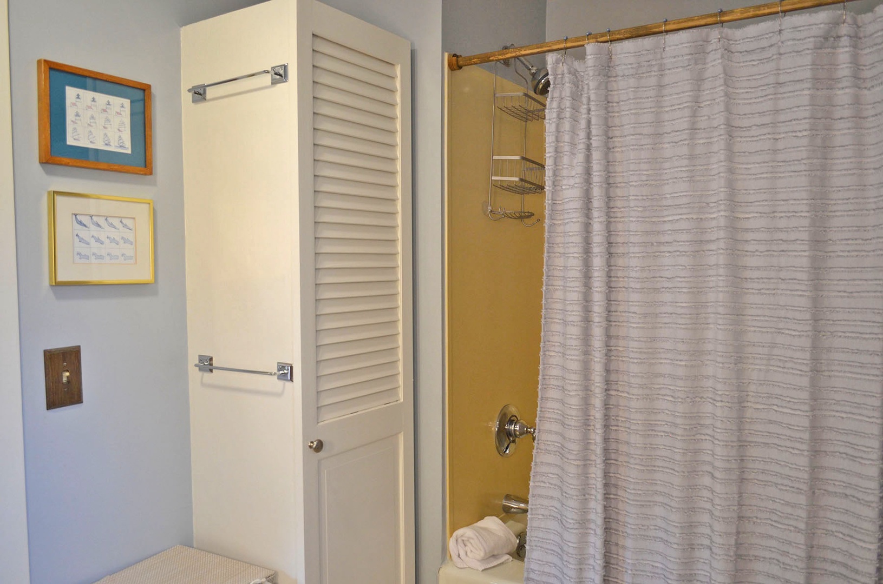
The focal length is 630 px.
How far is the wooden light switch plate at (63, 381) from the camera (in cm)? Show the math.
Opposite edges: (61, 347), (64, 407)
True span ≈ 14.8 cm
Span in the image = sqrt((64 - 61)^2 + (407 - 347)^2) = 60 px
Depth = focal length * true span / span in the image = 630 * 14.8 / 60 = 155.4 cm
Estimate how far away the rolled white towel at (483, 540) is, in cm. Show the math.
Opposite edges: (451, 559), (515, 534)
True span ≈ 21.1 cm
Span in the image = sqrt((515 - 451)^2 + (559 - 534)^2) = 69 px
Depth = focal length * true span / span in the image = 630 * 21.1 / 69 = 192.7 cm
